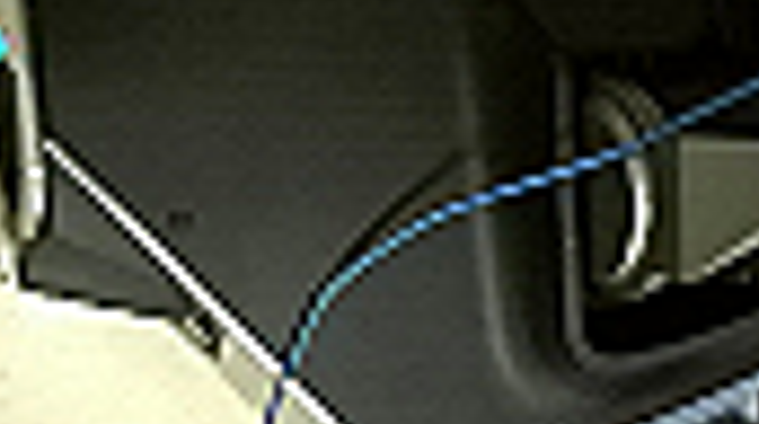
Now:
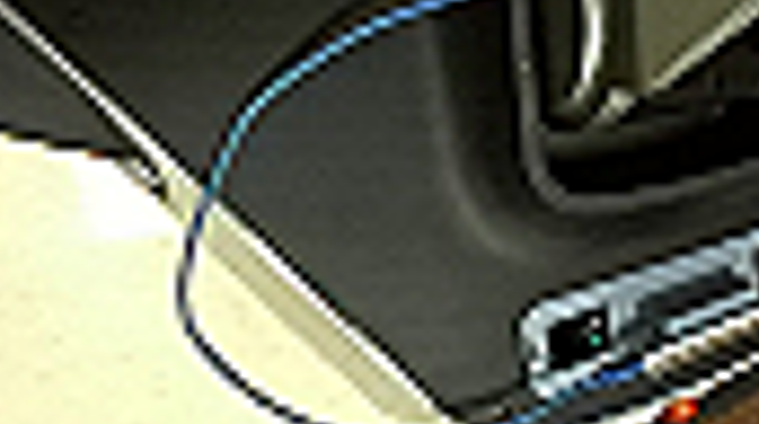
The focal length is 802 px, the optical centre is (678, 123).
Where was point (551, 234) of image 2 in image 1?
[583, 389]
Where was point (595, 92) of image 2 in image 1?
[638, 272]
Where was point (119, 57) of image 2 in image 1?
[212, 250]
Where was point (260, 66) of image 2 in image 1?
[333, 250]
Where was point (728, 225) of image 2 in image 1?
[736, 368]
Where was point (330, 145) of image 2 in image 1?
[393, 320]
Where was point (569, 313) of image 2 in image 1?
out of view
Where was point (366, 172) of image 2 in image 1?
[423, 343]
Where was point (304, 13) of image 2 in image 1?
[375, 199]
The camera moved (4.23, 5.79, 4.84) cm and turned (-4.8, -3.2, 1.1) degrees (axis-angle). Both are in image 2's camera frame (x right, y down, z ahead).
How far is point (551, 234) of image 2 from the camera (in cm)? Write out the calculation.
In image 1: (583, 389)
Lens distortion: small
Without the rotation = (583, 389) rotated by (4.8, 3.2, -1.1) degrees = (634, 316)
Shift in x = 634 − 551 = 83 px
Pixels from centre = 634 − 678 = -44 px
Depth = (focal length × move right − pixels from centre × move ahead) ÷ shift = (802 × 4.23 − (-44) × 4.84) ÷ 83 = (3392.46 − (-212.96)) ÷ 83 = 3605.42 ÷ 83 = 43.4 cm
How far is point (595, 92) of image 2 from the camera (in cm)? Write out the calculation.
In image 1: (638, 272)
Lens distortion: small
Without the rotation = (638, 272) rotated by (4.8, 3.2, -1.1) degrees = (685, 204)
Shift in y = 204 − 92 = 112 px
Pixels from centre = 204 − 123 = 81 px
Depth = (focal length × move down − pixels from centre × move ahead) ÷ shift = (802 × 5.79 − 81 × 4.84) ÷ 112 = (4643.58 − 392.04) ÷ 112 = 4251.54 ÷ 112 = 38.0 cm
